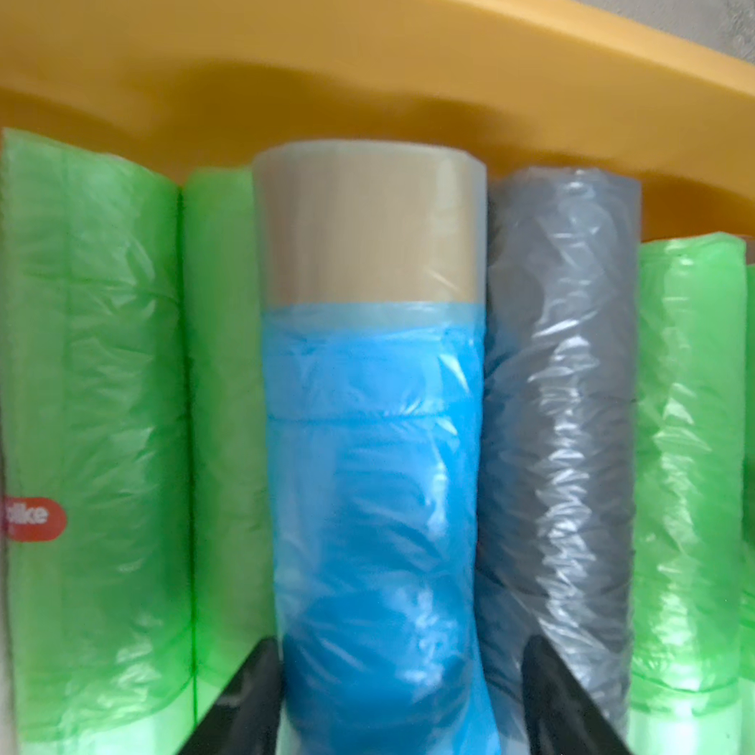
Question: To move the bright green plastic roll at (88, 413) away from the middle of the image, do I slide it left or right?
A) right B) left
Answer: B

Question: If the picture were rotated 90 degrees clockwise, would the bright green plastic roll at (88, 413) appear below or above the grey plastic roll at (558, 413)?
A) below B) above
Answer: B

